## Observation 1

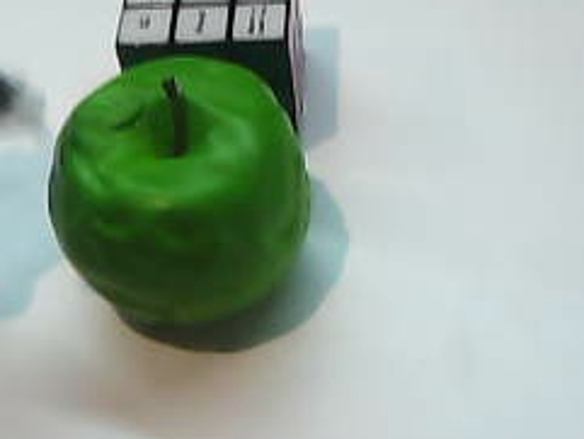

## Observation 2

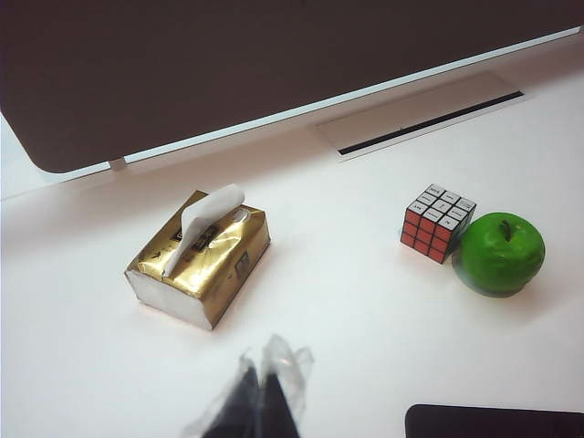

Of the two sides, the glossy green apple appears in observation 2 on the right.
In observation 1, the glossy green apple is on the left.
